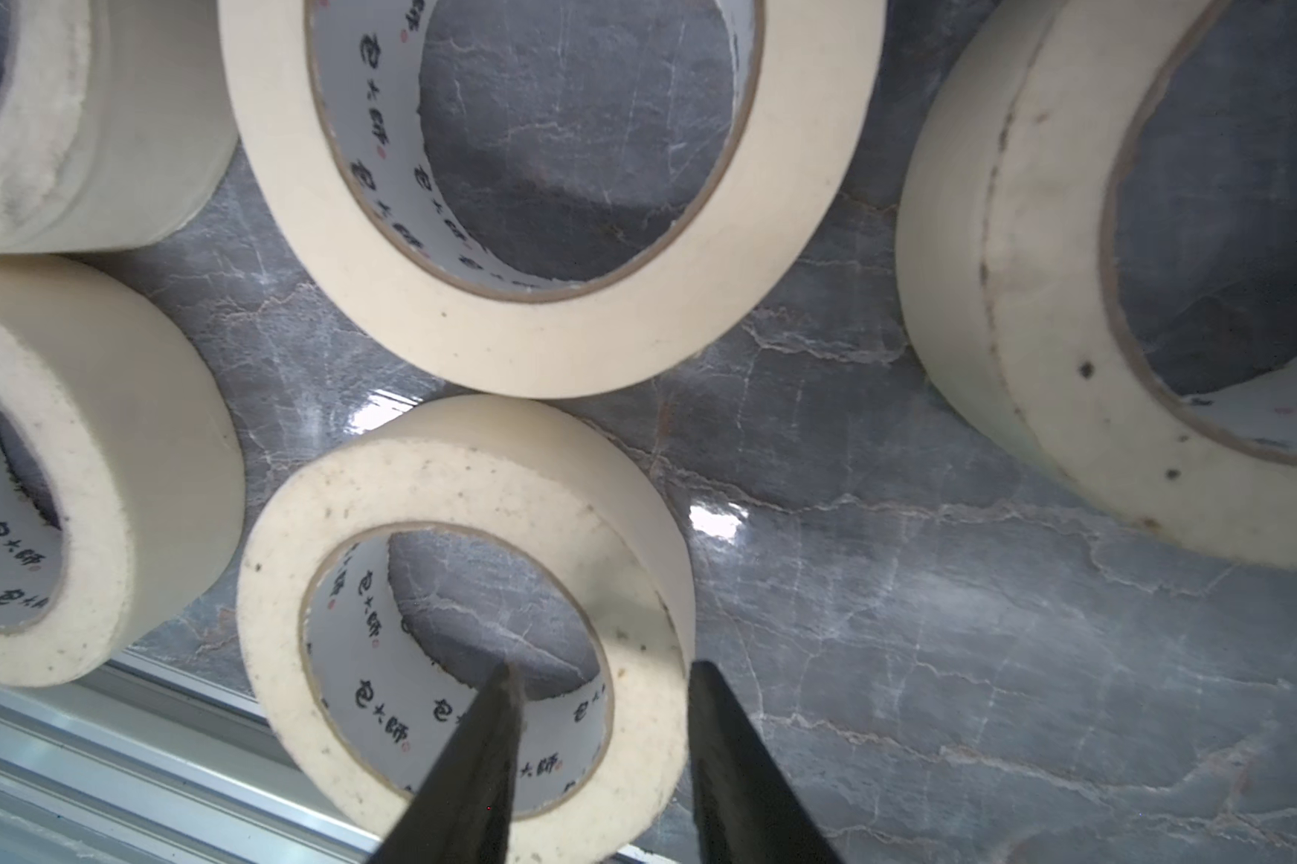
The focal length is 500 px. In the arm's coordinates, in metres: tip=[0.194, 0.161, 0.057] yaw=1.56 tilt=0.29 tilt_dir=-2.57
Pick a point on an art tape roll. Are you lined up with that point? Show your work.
Art tape roll: pixel (9, 341)
Where the gripper would land: (608, 647)
Gap right in the picture ≈ -0.153 m
Gap up in the picture ≈ 0.056 m
Picture right, in the arm's axes = (cos(yaw), sin(yaw)) = (cos(1.56), sin(1.56)) = (0.011, 1.000)
Picture up, in the arm's axes = (-sin(yaw), cos(yaw)) = (-1.000, 0.011)
Move = gap right × picture right + gap up × picture up = -0.153 × (0.011, 1.000) + 0.056 × (-1.000, 0.011) = (-0.058, -0.152) m
Target = tip + move = (0.194, 0.161) + (-0.058, -0.152) = (0.136, 0.009) m
Distance to move = √((-0.058)² + (-0.152)²) = 0.163 m
Lined up (within 0.02 m)? 0.163 ≥ 0.02, so no
